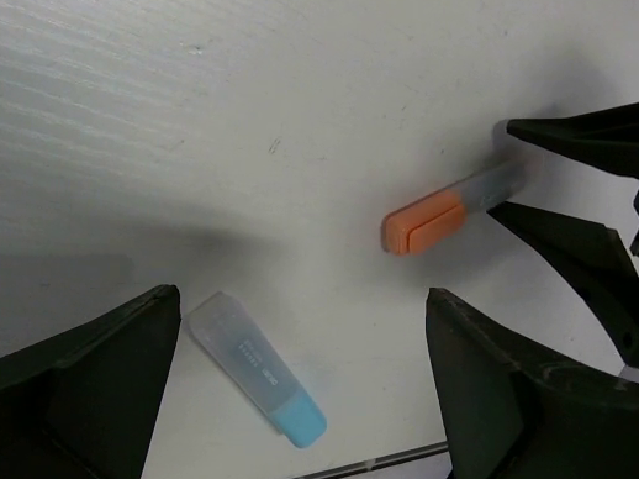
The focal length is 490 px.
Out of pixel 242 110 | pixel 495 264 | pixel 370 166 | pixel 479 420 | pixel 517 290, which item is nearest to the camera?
pixel 479 420

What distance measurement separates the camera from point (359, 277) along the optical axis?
0.858ft

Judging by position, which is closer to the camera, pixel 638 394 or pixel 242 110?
pixel 638 394

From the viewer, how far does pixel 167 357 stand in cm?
13.8

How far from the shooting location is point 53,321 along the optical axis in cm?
17.6

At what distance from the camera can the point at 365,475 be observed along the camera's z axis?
0.360 m

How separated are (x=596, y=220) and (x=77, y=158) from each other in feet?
1.280

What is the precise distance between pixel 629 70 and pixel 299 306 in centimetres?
27.7

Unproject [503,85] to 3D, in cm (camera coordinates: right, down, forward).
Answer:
(9.9, -8.3, 26.0)

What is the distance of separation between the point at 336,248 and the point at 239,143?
0.079 meters

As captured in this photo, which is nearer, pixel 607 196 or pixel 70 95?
pixel 70 95

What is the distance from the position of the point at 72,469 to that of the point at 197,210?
117 millimetres

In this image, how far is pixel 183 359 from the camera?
8.58 inches

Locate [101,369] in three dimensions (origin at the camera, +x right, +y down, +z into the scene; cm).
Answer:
(-4.4, 2.6, 9.7)

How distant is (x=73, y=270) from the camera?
6.79 inches

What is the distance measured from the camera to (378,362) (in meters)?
0.307

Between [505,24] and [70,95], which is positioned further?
[505,24]

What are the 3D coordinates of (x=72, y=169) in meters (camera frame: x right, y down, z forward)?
(-0.081, -0.023, 0.158)

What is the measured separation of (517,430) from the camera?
0.079 meters

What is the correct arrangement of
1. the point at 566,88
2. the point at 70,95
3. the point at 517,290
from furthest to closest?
the point at 517,290
the point at 566,88
the point at 70,95

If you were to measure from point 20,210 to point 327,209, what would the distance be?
0.407 feet

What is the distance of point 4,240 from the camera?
15.5 cm
